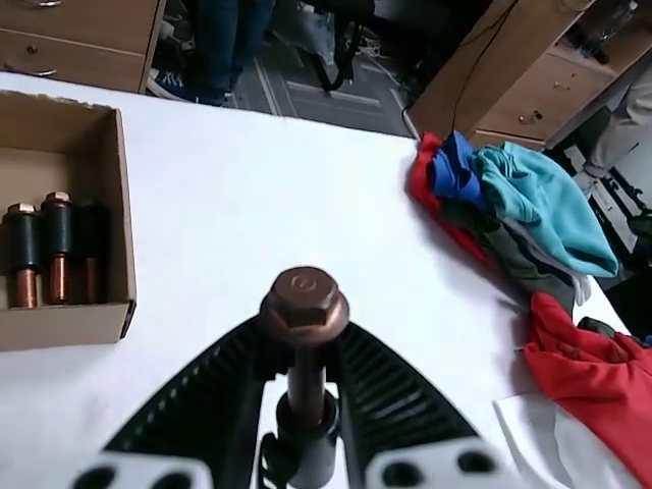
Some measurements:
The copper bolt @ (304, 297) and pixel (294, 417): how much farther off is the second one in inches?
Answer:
0.8
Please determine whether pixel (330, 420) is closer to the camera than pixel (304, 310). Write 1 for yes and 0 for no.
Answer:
0
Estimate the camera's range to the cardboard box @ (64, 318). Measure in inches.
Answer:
10.5
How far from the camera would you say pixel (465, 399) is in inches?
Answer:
15.8
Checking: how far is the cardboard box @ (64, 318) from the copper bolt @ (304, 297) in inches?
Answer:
8.3
